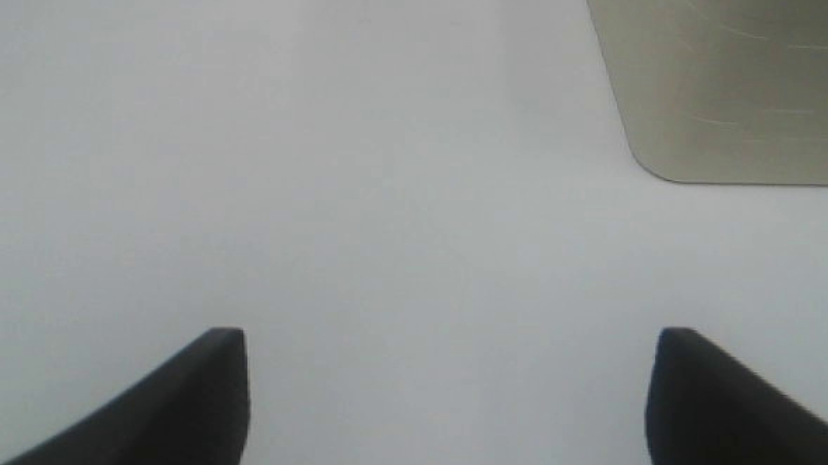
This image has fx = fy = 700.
**Question:** Quick one: is the beige box seen at (745,7) leftward of the tool tip?
**Answer:** No.

**Question:** I'd like to know the vertical offset, gripper frame, from my fingers' line to the beige box seen at (745,7). Don't use digits.
**Answer:** Four centimetres up.

**Question:** How far ahead of the fingertips, along the gripper's axis, is the beige box seen at (745,7)? Don't use digits.
**Answer:** Twenty-five centimetres.

